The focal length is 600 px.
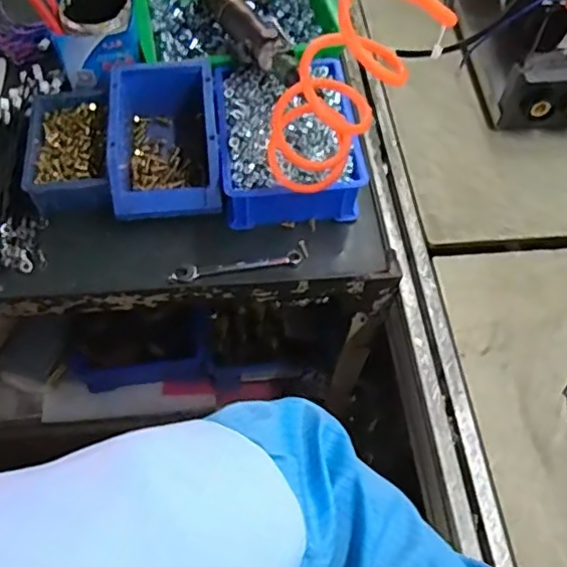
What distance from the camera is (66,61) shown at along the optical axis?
70.1 cm

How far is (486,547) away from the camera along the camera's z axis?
0.515m

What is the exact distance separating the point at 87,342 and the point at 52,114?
15.54 inches

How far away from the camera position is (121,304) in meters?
0.616

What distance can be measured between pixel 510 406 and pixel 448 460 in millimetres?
84

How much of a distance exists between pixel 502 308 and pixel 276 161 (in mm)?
274

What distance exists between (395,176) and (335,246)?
0.446ft

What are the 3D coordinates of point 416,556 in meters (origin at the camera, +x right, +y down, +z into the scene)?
(0.071, 0.146, 0.329)

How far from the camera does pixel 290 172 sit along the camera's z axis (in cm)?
61.3

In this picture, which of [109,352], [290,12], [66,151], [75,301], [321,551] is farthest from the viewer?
[109,352]

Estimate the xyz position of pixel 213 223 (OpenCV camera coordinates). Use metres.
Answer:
(-0.080, -0.068, 0.678)

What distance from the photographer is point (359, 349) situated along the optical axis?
0.776 m

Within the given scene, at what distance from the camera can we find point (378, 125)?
2.484ft

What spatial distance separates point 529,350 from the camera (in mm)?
607

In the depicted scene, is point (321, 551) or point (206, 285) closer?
point (321, 551)

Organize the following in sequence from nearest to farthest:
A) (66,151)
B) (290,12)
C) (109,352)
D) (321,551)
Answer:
(321,551), (66,151), (290,12), (109,352)

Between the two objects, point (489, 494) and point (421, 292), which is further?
point (421, 292)

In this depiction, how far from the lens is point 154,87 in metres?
0.712

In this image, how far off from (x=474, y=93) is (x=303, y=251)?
351 mm

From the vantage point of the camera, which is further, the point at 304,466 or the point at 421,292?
the point at 421,292

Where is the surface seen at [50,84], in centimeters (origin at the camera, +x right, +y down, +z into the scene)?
(-28.8, -24.6, 72.4)

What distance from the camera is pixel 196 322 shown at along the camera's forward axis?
3.129 feet

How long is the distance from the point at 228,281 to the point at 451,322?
0.755 feet
